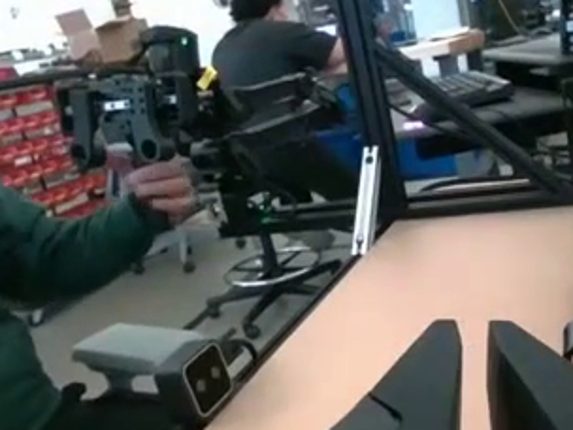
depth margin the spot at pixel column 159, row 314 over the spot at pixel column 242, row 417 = 2344 mm
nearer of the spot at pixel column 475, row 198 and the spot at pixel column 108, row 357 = the spot at pixel column 108, row 357
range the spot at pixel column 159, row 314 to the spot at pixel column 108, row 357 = 2263 mm
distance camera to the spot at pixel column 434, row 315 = 495 mm
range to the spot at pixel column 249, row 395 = 451 mm
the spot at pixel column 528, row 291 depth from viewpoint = 494 mm
